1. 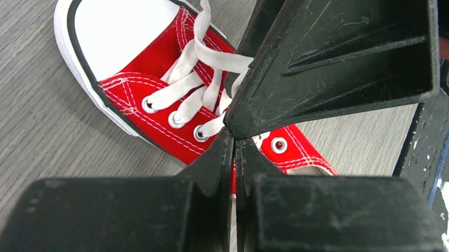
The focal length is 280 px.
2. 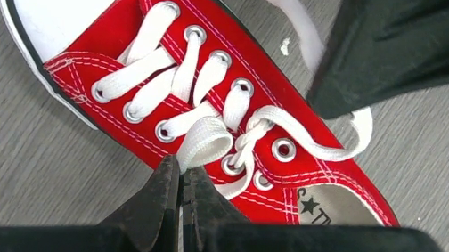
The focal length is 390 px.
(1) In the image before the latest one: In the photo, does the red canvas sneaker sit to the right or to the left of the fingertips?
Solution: left
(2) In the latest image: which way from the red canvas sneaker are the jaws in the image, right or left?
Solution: right
